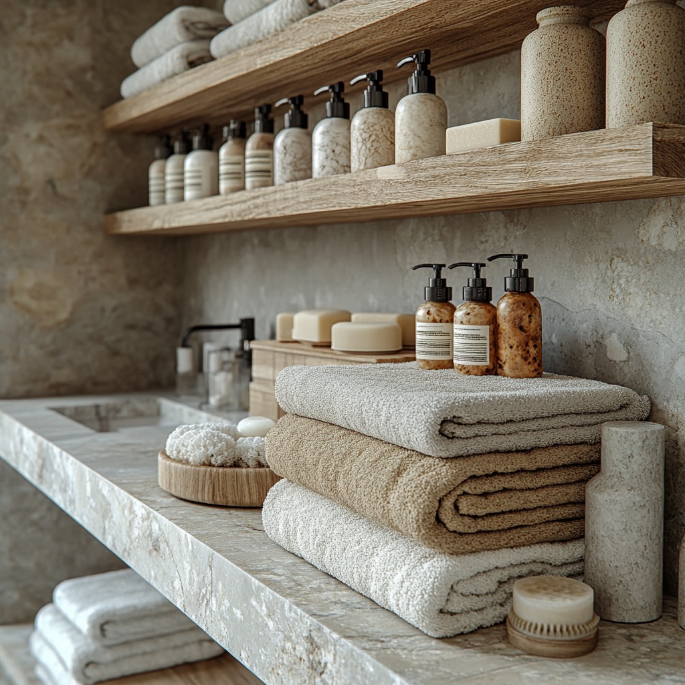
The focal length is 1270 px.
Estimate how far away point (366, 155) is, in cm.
164.6
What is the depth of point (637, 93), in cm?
128.9
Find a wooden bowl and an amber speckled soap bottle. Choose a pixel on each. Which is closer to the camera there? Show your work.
Wooden bowl: pixel (215, 483), depth ~ 164.7 cm
Amber speckled soap bottle: pixel (519, 324), depth ~ 147.0 cm
Comparison: 147.0 < 164.7
Answer: amber speckled soap bottle
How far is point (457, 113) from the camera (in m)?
1.76
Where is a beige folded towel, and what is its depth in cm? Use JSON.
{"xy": [457, 405], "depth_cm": 125.6}
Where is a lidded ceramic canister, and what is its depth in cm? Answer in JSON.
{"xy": [562, 75], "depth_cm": 136.0}
